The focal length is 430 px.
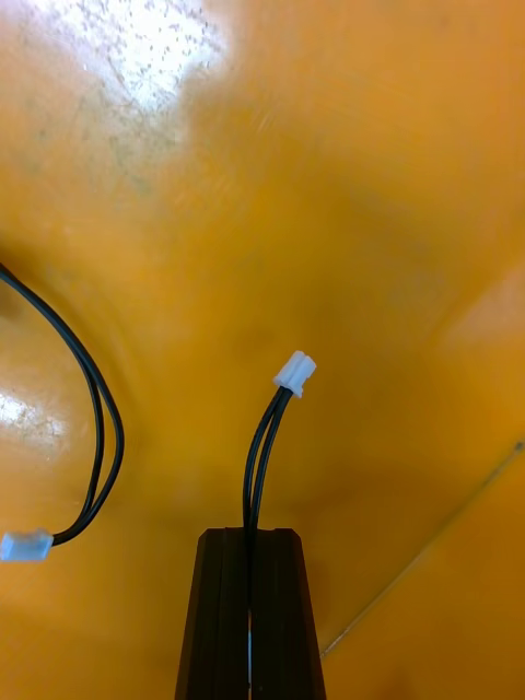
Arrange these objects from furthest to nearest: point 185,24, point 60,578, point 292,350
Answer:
point 60,578 → point 292,350 → point 185,24

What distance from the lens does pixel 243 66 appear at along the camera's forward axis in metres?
0.080

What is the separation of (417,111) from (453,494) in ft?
0.331

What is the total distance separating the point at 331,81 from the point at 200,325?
0.184 feet

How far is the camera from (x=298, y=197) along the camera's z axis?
90mm

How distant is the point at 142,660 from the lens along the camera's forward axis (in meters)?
0.139

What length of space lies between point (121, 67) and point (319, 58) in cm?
3.7

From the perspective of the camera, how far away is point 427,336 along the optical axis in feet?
0.339

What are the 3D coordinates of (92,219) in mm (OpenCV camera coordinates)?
(-33, -25, 88)

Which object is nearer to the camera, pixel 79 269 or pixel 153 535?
pixel 79 269

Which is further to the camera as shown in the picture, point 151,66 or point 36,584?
point 36,584

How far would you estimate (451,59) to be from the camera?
0.083 m

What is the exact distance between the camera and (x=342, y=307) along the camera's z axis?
0.325ft

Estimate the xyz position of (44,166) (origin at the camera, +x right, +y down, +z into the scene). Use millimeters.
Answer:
(-41, -34, 83)

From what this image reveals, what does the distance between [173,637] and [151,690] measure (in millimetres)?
28

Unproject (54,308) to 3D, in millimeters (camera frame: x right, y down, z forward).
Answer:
(-43, -7, 94)

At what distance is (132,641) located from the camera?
13.6 cm

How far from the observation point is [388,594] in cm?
13.3

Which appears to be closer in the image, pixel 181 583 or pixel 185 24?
pixel 185 24

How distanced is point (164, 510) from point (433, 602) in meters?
0.080

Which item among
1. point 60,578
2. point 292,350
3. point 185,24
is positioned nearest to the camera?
point 185,24

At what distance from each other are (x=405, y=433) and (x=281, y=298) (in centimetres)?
5.1

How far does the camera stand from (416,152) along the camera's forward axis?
0.290 feet
